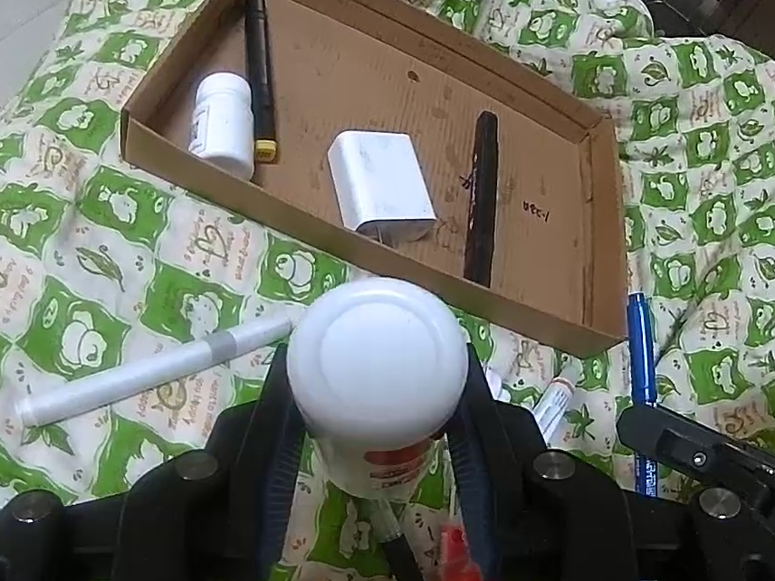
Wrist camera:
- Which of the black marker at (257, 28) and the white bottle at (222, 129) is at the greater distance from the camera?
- the black marker
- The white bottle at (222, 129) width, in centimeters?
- roughly 3.1 centimeters
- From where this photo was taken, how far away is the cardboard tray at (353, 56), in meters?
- roughly 0.384 meters
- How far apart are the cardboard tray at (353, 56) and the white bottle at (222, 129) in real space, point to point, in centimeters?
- roughly 15.3 centimeters
